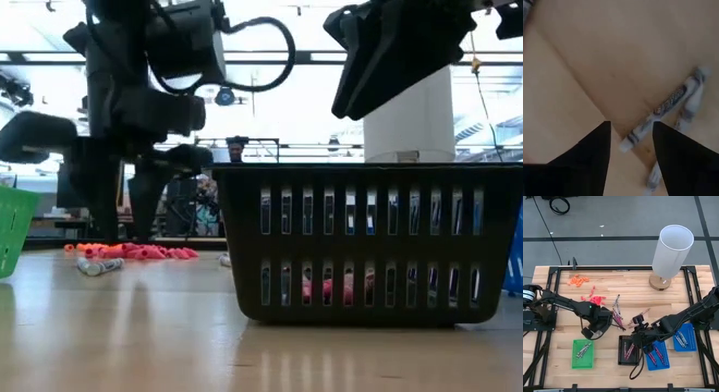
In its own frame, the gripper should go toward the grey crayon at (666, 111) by 24 millimetres to the right and 6 millimetres up.
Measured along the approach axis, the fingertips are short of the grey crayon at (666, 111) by 16 millimetres.
